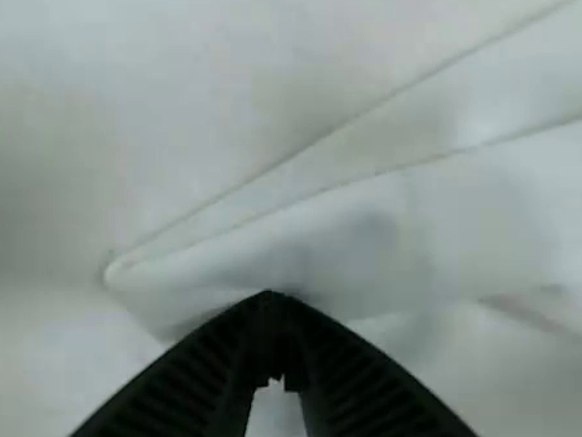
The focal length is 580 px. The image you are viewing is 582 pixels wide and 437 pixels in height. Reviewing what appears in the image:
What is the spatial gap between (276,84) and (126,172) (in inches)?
1.30

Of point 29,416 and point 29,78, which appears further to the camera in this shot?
point 29,416

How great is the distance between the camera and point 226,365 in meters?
0.10

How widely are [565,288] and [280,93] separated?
0.255ft

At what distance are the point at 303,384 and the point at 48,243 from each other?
5.7cm

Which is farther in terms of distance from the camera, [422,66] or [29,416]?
[29,416]

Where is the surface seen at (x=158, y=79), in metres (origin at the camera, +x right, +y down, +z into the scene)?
(-0.023, -0.024, 0.103)

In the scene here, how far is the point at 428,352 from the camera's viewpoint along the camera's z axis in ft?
0.46

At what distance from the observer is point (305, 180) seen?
4.49 inches

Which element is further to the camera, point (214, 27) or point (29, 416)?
point (29, 416)

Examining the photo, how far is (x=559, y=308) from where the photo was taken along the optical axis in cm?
13.2

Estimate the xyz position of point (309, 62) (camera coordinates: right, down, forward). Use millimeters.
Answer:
(3, -27, 102)

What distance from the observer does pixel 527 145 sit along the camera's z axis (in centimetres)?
11.1

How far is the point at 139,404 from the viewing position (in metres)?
0.10

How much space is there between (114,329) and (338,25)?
0.257 feet

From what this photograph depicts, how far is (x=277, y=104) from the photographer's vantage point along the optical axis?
0.345 feet

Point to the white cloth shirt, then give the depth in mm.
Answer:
(442, 223), 121 mm

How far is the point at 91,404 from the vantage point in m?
0.14
